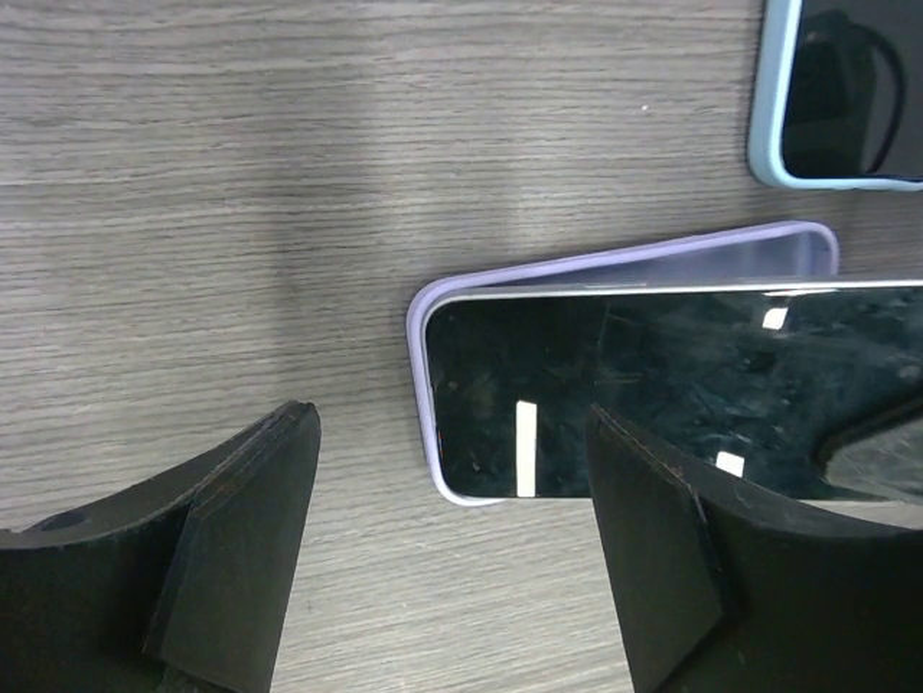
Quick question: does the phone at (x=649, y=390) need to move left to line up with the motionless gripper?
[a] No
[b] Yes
b

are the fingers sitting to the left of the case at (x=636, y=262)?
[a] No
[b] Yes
b

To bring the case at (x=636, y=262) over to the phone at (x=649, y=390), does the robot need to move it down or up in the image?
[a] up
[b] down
b

